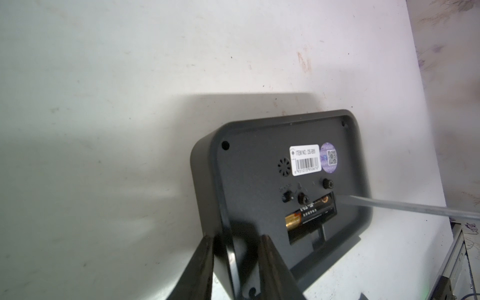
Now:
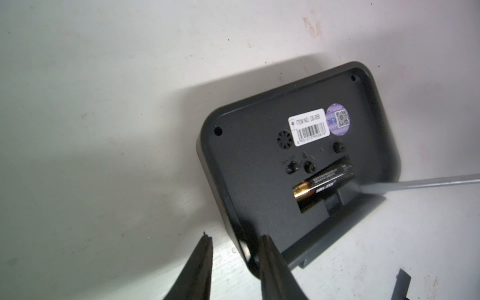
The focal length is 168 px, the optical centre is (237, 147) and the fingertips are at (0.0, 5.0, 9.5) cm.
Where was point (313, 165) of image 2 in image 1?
[306, 197]
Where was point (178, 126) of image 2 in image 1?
[170, 138]
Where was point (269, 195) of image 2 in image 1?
[266, 223]
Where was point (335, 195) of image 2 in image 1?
[320, 230]
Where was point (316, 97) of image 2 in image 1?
[314, 133]
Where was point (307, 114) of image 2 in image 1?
[305, 146]
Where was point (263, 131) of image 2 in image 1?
[267, 154]
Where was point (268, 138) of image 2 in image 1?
[270, 162]
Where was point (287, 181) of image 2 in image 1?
[281, 209]
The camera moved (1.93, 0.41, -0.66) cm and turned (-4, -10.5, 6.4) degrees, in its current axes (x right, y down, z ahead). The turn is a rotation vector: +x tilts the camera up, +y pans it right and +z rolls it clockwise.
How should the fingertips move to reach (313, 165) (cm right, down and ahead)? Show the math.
Same point in image 1: (306, 197)
Lens distortion: small
With the camera's turn undone = (306, 197) rotated by (4, 10.5, -6.4) degrees = (349, 178)
Shift in x = 349 - 313 = 36 px
Pixels from centre = 349 - 237 = 112 px
Depth = (focal length * move right - pixels from centre * move ahead) / shift = (168 * 1.93 - 112 * (-0.66)) / 36 = (324.24 - (-73.92)) / 36 = 398.16 / 36 = 11.1 cm
Right of the camera = (x - centre x) * depth / focal length = (313 - 237) * 11.1 / 168 = 5.0 cm
Down from the camera = (y - centre y) * depth / focal length = (165 - 147) * 11.1 / 168 = 1.2 cm
Offset = (right, down, depth) - fingertips = (5.0, 1.2, 11.1) - (0.0, 5.0, 9.5) = (5.0, -3.8, 1.6) cm
Between the fingers? no
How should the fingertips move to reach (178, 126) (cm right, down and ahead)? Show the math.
Same point in image 1: (170, 138)
Lens distortion: small
With the camera's turn undone = (170, 138) rotated by (4, 10.5, -6.4) degrees = (202, 132)
Shift in x = 202 - 178 = 24 px
Pixels from centre = 202 - 237 = -35 px
Depth = (focal length * move right - pixels from centre * move ahead) / shift = (168 * 1.93 - (-35) * (-0.66)) / 24 = (324.24 - 23.1) / 24 = 301.14 / 24 = 12.5 cm
Right of the camera = (x - centre x) * depth / focal length = (178 - 237) * 12.5 / 168 = -4.4 cm
Down from the camera = (y - centre y) * depth / focal length = (126 - 147) * 12.5 / 168 = -1.6 cm
Offset = (right, down, depth) - fingertips = (-4.4, -1.6, 12.5) - (0.0, 5.0, 9.5) = (-4.4, -6.6, 3.0) cm
Between the fingers? no
